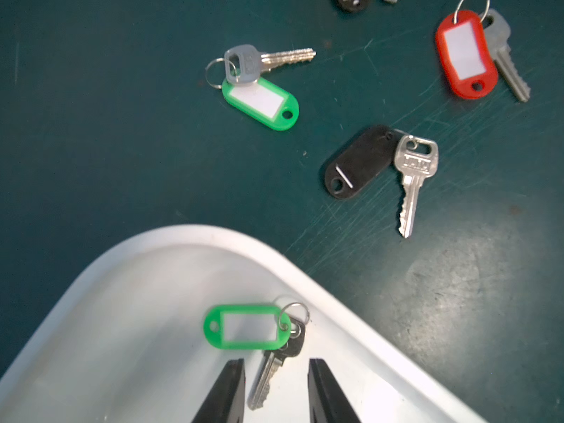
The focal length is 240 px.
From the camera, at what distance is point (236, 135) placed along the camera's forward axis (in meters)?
0.139

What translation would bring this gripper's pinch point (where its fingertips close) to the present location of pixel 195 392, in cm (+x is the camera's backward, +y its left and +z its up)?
(-2.7, 4.4, -3.4)

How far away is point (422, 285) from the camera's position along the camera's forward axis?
0.130 m

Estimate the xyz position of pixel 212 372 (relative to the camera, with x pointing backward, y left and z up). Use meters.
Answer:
(-0.120, 0.037, -0.079)

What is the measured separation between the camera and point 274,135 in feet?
0.453

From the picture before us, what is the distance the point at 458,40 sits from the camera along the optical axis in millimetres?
139

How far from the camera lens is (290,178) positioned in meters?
0.136

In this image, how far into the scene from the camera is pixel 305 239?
5.23 inches

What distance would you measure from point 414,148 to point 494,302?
0.090 metres

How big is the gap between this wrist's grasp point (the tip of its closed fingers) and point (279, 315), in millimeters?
28

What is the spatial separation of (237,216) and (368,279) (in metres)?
0.080

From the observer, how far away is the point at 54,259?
0.134m

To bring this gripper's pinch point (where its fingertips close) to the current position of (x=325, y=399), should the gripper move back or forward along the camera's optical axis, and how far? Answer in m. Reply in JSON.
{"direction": "back", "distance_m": 0.026}

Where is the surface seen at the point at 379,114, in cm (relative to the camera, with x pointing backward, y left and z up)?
(-13.9, -5.5, 5.1)

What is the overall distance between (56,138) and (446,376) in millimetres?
257

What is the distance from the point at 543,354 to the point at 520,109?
0.126 meters

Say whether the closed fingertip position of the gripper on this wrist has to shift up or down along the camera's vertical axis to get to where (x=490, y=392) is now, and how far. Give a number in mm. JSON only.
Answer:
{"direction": "down", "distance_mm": 36}

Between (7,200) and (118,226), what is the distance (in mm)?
70

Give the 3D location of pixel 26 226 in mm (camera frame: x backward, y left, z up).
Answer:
(-135, 151, -8)

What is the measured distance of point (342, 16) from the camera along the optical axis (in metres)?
0.144

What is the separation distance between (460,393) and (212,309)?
0.140 meters

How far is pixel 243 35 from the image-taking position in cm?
14.4
